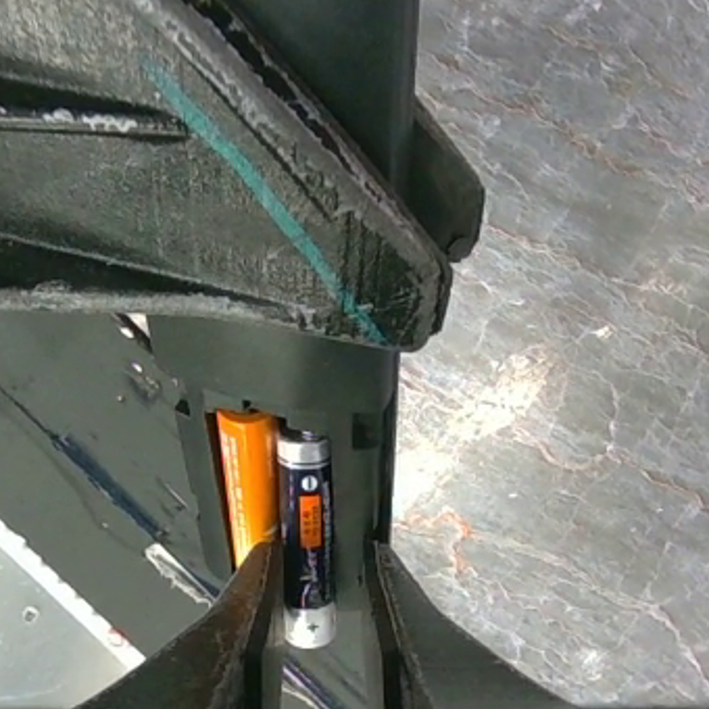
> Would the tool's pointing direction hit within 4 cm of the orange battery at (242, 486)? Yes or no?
Yes.
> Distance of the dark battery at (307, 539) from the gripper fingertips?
0.3 in.
